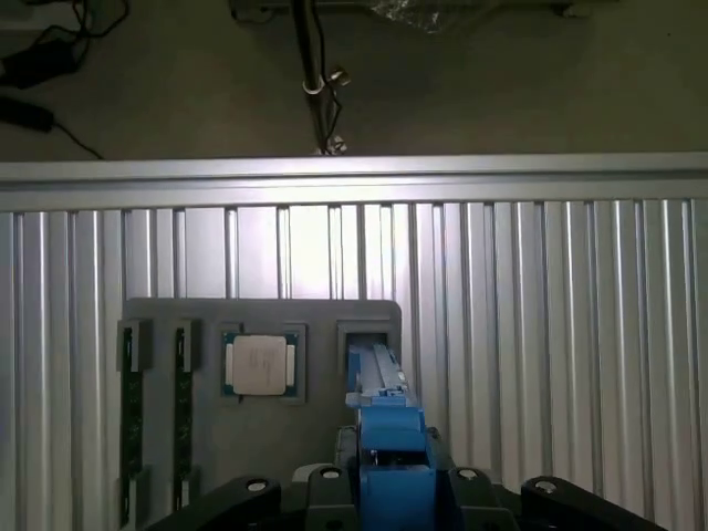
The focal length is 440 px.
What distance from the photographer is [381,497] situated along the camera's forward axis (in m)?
0.100

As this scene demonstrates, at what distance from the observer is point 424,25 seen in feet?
3.553

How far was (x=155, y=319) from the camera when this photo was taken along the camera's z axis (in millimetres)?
315

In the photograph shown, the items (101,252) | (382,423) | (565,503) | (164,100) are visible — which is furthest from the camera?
(164,100)

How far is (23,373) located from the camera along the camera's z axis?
0.321m

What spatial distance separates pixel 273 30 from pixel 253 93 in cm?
18.3

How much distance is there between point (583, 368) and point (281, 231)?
10.11 inches

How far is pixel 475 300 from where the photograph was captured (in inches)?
13.17

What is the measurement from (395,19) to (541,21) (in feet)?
1.409

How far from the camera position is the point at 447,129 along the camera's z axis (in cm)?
114.6

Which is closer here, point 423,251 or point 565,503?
point 565,503

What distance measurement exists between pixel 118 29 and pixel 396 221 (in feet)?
3.985

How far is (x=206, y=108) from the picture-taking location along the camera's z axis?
1.149 metres

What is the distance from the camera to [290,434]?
31.8cm

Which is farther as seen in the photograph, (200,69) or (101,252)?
(200,69)

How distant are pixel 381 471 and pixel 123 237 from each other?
0.981ft

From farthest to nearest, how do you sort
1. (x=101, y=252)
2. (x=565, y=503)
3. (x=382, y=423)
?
(x=101, y=252), (x=382, y=423), (x=565, y=503)

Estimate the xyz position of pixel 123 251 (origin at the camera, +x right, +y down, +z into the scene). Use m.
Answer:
(-0.174, -0.014, 0.327)

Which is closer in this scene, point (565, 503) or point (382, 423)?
point (565, 503)

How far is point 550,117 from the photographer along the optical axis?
1166 millimetres

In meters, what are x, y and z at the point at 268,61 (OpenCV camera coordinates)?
(-0.228, -0.561, 1.160)

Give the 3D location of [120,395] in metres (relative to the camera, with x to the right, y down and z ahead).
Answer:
(-0.174, 0.093, 0.323)

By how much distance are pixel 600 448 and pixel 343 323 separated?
8.91 inches
